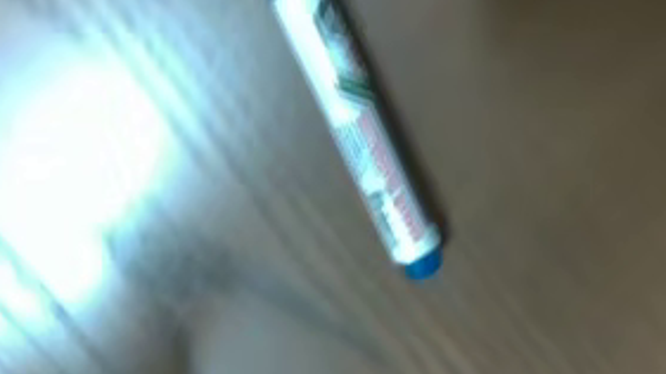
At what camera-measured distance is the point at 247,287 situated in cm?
26.7

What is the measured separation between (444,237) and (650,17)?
0.096 metres

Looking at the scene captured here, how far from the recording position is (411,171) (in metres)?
0.249

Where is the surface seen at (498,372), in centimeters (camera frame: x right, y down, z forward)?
(6.0, 6.6, 27.3)

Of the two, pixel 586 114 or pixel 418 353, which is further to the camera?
pixel 418 353

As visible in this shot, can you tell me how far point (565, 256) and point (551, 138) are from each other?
43mm

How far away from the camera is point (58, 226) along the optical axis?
0.263 metres

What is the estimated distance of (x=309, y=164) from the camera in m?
0.250

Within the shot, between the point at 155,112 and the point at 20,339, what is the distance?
9.7 cm

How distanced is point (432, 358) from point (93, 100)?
14.2 cm

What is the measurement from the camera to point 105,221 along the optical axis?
261 millimetres

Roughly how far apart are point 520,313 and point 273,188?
0.095 metres

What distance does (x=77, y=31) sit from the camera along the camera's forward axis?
0.240 meters

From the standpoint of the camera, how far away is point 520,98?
0.238 meters

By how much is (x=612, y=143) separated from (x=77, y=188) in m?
0.174

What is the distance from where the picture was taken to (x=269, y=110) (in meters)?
0.244

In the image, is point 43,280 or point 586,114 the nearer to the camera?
point 586,114

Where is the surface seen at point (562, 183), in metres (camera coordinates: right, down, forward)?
(0.076, -0.001, 0.247)

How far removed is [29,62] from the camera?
24.4 cm

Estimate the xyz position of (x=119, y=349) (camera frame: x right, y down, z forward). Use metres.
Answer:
(-0.073, 0.056, 0.278)

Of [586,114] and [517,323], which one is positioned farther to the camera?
[517,323]
